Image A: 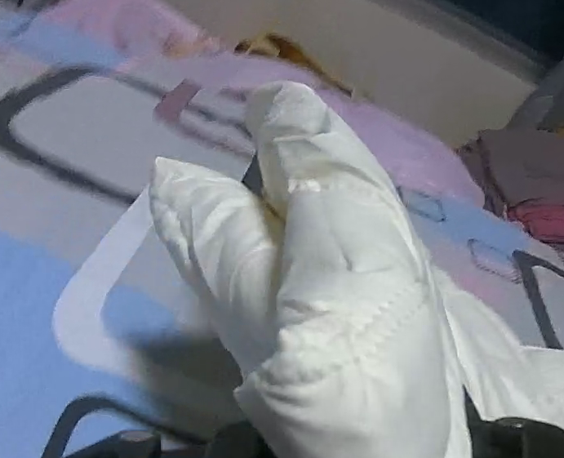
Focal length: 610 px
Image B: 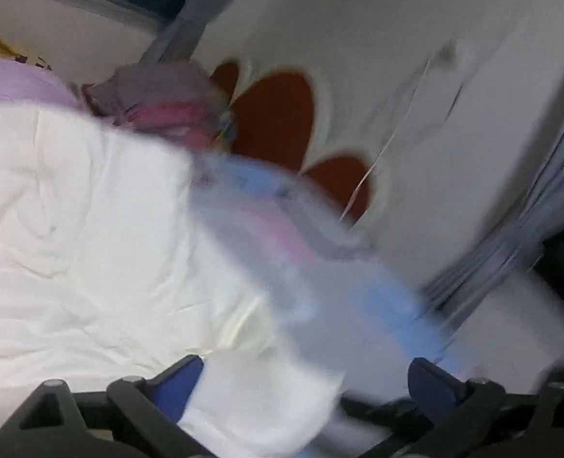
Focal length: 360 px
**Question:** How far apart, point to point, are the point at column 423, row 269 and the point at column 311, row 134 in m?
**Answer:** ~0.694m

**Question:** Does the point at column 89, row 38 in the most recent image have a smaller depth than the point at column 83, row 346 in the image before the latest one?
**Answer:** no

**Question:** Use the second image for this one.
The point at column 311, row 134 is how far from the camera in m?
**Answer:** ~1.434m

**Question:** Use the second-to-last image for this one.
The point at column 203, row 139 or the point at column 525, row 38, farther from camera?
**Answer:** the point at column 525, row 38

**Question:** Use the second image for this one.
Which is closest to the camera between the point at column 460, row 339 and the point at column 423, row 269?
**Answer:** the point at column 460, row 339

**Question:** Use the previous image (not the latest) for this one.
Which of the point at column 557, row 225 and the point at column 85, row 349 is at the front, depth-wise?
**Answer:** the point at column 85, row 349

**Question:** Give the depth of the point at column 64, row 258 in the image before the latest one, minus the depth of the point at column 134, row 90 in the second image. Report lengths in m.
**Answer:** -1.057m

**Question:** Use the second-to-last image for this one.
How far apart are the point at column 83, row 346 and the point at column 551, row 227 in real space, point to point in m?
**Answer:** ~1.450m

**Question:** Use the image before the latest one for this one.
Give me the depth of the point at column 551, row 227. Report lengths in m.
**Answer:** ~1.500m

